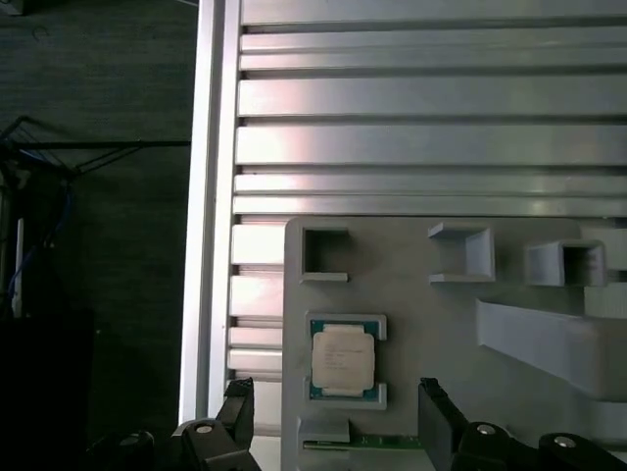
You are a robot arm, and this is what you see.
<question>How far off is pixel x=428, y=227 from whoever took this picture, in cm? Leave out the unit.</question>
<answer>29</answer>
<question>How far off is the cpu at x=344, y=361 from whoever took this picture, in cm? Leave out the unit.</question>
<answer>27</answer>
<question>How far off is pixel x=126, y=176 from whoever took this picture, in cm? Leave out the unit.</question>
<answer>121</answer>
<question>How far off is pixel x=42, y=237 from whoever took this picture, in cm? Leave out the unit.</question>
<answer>115</answer>
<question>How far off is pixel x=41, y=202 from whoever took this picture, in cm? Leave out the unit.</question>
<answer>117</answer>
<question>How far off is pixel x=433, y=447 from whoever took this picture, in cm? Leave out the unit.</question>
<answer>12</answer>
